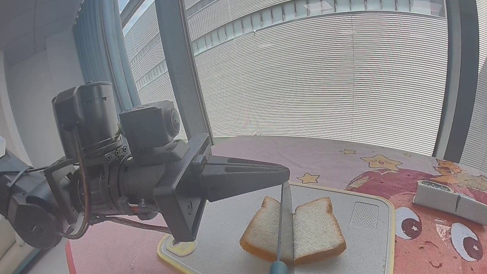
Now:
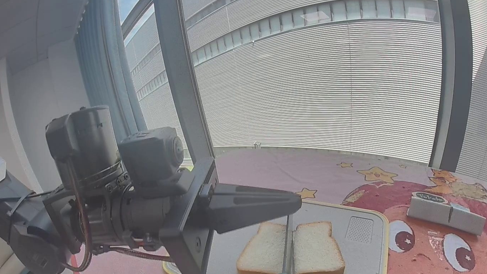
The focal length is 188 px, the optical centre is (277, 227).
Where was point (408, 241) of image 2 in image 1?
[414, 228]
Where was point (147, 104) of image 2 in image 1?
[146, 95]
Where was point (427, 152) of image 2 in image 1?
[430, 146]
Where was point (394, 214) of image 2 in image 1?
[400, 200]
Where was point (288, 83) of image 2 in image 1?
[290, 73]
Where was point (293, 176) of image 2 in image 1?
[294, 163]
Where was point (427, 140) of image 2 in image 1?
[429, 134]
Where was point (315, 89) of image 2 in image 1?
[318, 79]
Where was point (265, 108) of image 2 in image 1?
[266, 98]
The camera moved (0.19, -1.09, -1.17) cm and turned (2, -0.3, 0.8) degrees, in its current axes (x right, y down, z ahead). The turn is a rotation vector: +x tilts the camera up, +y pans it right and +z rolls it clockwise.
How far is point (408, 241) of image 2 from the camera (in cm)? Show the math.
In image 1: (414, 228)
Lens distortion: too large to triangulate
Depth by eye ~ 19.8 cm
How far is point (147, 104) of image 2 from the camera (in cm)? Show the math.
In image 1: (146, 95)
Lens distortion: too large to triangulate
Depth by eye ~ 132.4 cm
